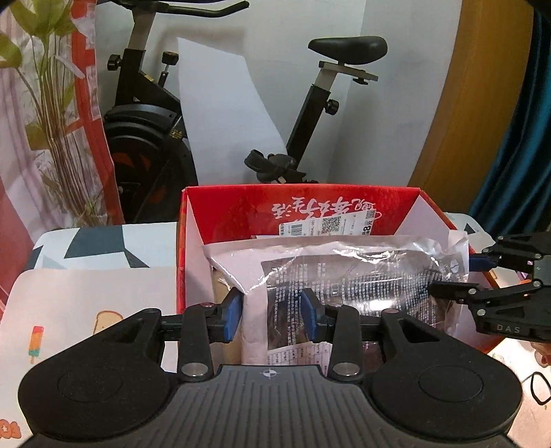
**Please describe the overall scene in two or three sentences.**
A black two-fingered gripper is positioned over an open red box holding a clear bag with dark contents. The box rests on a patterned surface, with another black device visible at the right edge. An exercise bike stands in the background near a pale wall, with curtains to the right and leafy decoration to the left.

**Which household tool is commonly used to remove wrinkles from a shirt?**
A clothes iron

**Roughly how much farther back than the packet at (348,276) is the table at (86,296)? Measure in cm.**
approx. 10.3cm

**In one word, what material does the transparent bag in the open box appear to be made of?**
Plastic

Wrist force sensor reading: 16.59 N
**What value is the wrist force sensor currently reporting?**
16.59 N

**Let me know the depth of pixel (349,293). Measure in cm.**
approx. 16.1cm

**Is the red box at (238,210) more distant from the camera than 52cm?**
no

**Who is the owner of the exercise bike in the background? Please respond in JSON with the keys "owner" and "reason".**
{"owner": null, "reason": "The photo does not show who owns the exercise bike."}

